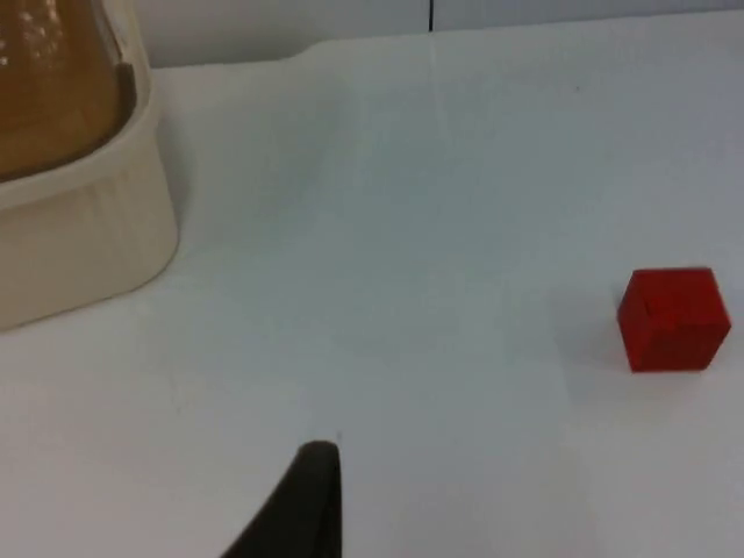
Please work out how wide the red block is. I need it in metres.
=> Close to 0.070 meters.
